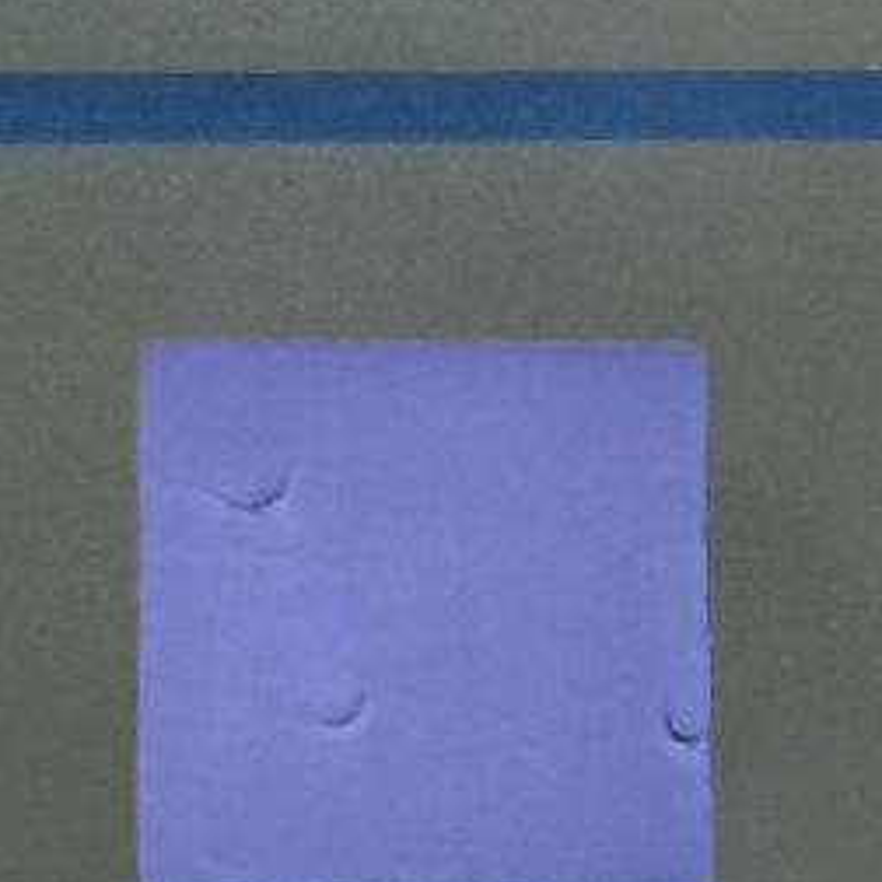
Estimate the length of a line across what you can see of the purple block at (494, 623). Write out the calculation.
Physical size ~ 6.0 cm
Opposite edges: (141, 623), (705, 623)
Size in the image = 705 - 141 = 564 px
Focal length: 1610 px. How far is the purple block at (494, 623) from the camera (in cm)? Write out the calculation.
Distance from the camera = focal length * physical size / size in the image = 1610 * 6.0 / 564 = 17.1 cm
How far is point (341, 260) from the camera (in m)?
0.231
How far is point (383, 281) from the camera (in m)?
0.231
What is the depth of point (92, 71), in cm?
23.1
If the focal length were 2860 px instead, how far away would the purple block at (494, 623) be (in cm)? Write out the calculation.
Distance from the camera = focal length * physical size / size in the image = 2860 * 6.0 / 564 = 30.4 cm
